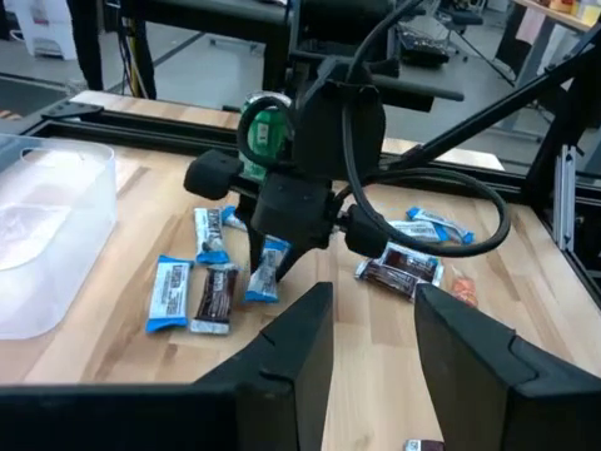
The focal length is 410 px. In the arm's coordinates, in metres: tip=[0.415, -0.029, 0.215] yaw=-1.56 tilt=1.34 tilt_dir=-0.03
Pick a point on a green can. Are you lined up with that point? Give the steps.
Green can: at (267, 127)
Spot straight below the gripper: below the image
Error right in the image ≈ -0.078 m
Error up in the image ≈ 0.379 m
Image right, in the arm's axes = (cos(yaw), sin(yaw)) = (cos(-1.56), sin(-1.56)) = (0.011, -1.000)
Image up, in the arm's axes = (-sin(yaw), cos(yaw)) = (1.000, 0.011)
Move = error right × image right + error up × image up = -0.078 × (0.011, -1.000) + 0.379 × (1.000, 0.011) = (0.378, 0.082) m
Goal = tip + move = (0.415, -0.029) + (0.378, 0.082) = (0.793, 0.053) m
Length of the move = √(0.378² + 0.082²) = 0.387 m
Lined up (within 0.02 m)? 0.387 ≥ 0.02, so no
